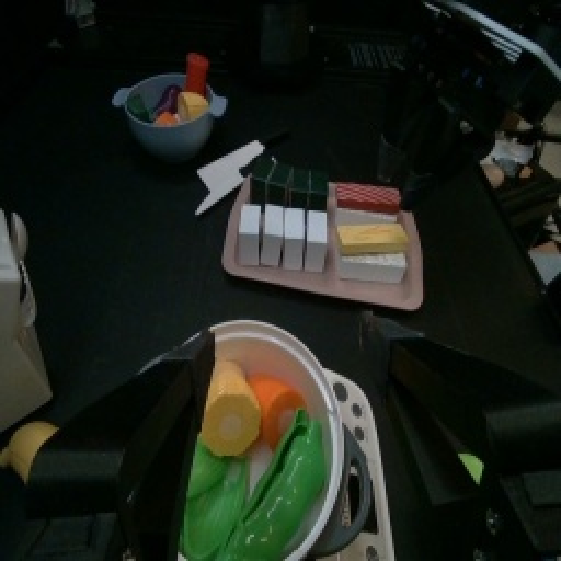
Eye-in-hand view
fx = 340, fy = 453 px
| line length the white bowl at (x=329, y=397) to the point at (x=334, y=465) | 0.033 m |
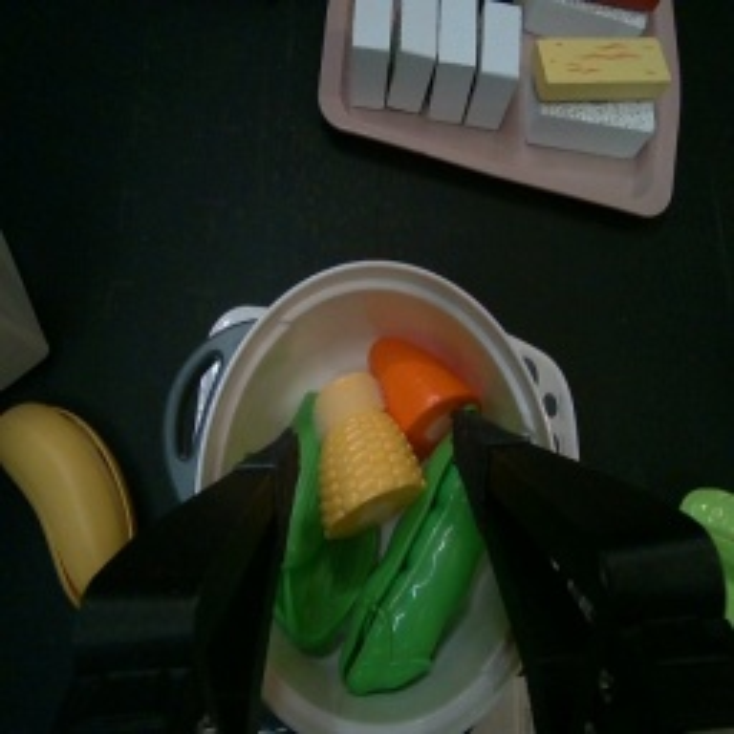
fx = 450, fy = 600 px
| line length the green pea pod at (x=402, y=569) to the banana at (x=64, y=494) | 0.147 m |
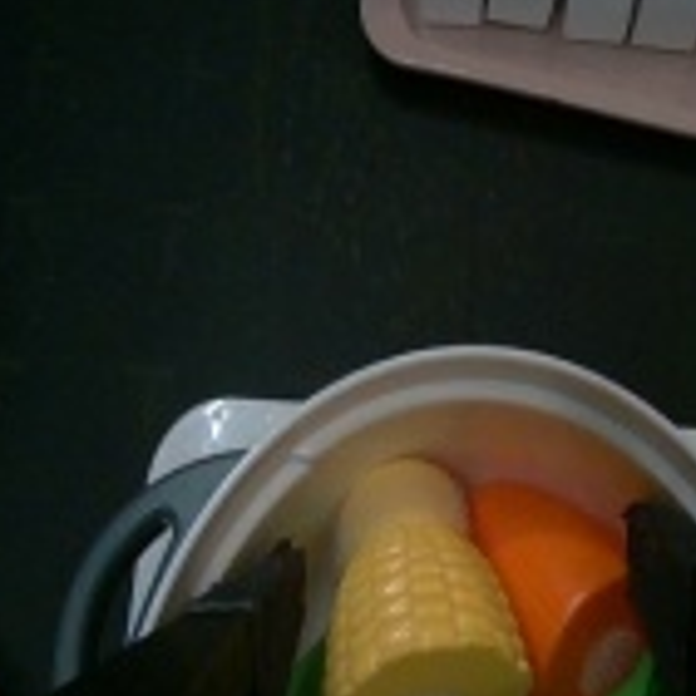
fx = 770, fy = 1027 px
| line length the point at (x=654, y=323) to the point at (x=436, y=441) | 0.112 m |
